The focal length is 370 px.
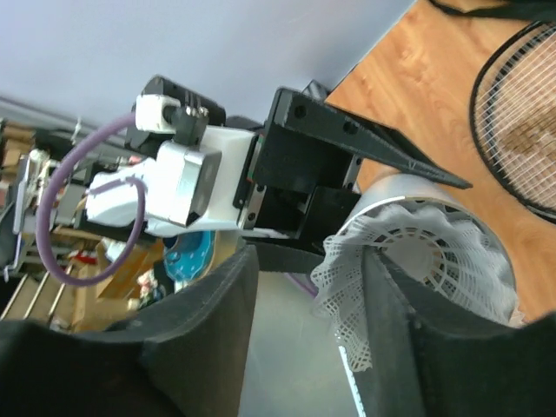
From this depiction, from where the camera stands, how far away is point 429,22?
0.53 metres

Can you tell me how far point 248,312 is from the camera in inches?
4.99

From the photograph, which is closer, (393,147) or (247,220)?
(393,147)

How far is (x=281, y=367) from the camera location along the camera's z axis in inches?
24.49

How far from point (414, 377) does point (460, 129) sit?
0.46m

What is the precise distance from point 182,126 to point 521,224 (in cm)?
36.4

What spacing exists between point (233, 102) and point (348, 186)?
50.8 centimetres

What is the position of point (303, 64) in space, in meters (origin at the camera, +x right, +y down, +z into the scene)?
(0.049, -0.269, 0.693)

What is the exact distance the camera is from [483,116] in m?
0.43

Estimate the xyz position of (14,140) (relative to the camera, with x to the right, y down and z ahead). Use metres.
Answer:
(-2.453, -0.638, 3.674)

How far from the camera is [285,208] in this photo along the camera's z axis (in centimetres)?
26.8

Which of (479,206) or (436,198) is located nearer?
(436,198)

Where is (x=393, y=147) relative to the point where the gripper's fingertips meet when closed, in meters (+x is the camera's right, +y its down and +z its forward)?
(0.064, -0.055, 0.074)

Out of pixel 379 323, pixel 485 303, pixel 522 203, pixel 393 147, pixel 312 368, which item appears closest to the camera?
pixel 379 323

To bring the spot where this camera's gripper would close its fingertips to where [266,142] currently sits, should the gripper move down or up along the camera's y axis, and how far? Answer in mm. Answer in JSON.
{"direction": "up", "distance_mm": 57}

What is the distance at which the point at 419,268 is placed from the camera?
150 millimetres

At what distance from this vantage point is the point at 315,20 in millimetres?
625

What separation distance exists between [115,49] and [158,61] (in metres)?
0.06

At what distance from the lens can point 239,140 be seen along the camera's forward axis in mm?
234

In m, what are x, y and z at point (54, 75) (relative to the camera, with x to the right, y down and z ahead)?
(-0.357, -0.214, 0.625)

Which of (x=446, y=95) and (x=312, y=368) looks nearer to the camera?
(x=446, y=95)

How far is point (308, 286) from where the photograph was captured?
0.61m

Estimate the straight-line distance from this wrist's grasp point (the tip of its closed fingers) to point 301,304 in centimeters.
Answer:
49.2

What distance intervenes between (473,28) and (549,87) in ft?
0.49

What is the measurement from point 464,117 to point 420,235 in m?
0.39

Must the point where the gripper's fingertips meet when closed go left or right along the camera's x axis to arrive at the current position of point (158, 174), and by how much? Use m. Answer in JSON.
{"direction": "left", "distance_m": 0.068}

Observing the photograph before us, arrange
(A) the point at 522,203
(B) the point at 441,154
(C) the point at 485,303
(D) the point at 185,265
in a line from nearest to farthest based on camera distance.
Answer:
(C) the point at 485,303 → (A) the point at 522,203 → (B) the point at 441,154 → (D) the point at 185,265
